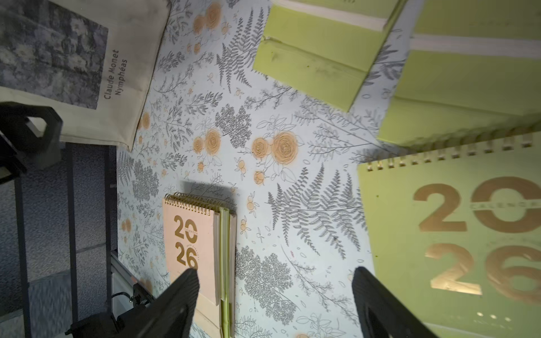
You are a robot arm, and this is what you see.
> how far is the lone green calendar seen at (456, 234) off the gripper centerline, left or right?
Right 0.142m
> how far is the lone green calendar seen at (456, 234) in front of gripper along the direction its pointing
0.050m
